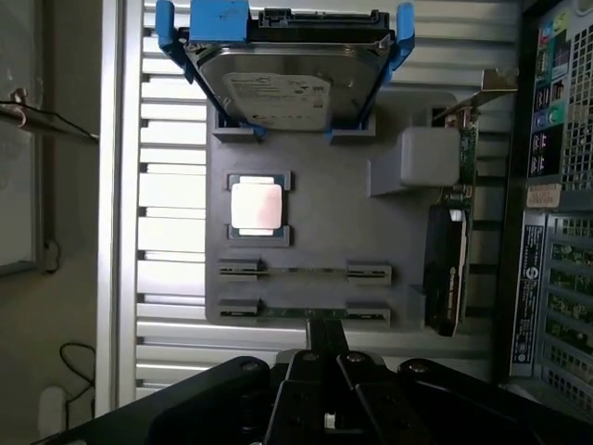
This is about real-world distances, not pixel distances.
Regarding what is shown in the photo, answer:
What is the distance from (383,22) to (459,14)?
0.665 feet

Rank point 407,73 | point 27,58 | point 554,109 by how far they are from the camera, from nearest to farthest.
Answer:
point 554,109 < point 407,73 < point 27,58

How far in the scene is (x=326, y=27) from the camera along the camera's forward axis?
0.167m

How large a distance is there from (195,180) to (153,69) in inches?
4.25

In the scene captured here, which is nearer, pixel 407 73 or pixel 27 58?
pixel 407 73

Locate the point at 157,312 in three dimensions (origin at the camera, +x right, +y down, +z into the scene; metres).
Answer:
(-0.127, 0.079, 0.334)

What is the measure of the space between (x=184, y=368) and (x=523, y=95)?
378mm

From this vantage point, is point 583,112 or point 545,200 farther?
point 545,200

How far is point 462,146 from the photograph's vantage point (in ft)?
0.832

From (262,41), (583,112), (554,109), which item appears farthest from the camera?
(554,109)

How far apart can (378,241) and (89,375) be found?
4.202 ft

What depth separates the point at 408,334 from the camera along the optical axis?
1.071ft

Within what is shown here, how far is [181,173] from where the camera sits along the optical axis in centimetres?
32.9

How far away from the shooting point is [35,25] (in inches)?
43.70

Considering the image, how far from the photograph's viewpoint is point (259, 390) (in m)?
0.099

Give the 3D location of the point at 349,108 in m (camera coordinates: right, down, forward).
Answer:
(0.037, -0.082, 0.252)

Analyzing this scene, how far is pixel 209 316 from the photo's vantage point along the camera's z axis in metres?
0.327

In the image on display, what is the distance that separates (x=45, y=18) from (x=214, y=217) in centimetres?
130.2

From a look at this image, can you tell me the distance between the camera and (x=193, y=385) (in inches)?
3.60

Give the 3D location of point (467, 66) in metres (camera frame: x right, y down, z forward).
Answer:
(0.151, -0.141, 0.317)

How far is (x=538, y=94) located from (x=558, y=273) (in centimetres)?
14.4

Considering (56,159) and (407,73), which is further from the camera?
(56,159)

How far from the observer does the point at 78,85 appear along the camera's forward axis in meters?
1.165
